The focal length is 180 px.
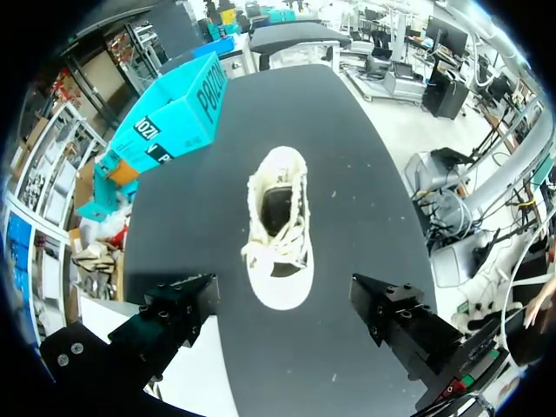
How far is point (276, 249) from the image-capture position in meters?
0.216

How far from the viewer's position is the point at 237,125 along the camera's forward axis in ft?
1.440

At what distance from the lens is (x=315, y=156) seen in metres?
0.359

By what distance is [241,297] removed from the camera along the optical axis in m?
0.276

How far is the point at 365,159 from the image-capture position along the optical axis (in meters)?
0.340

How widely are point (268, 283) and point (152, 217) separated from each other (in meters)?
0.344

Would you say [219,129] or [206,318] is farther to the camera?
[219,129]

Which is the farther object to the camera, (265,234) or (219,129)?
(219,129)

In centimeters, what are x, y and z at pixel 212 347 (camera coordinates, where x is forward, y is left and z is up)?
(22.8, 11.6, -22.1)

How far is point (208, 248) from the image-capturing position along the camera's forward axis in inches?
12.53

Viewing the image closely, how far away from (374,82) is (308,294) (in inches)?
88.68

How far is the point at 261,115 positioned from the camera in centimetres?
44.1

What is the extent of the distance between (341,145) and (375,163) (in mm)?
82

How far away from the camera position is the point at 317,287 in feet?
0.870

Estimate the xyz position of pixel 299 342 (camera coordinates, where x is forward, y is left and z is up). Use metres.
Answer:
(0.234, -0.026, -0.199)

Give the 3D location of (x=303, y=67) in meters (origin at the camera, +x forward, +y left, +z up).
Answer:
(0.551, -0.083, 0.578)

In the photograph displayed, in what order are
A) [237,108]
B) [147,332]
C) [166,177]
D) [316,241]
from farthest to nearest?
1. [237,108]
2. [166,177]
3. [316,241]
4. [147,332]

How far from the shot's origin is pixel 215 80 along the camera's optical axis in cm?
45.1

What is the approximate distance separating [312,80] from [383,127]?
3.847 ft

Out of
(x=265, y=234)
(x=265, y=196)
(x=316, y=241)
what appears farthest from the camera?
(x=316, y=241)

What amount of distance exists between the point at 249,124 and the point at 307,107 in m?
0.162

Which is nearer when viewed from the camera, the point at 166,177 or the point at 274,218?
the point at 274,218

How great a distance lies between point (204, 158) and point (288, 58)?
252.9 cm
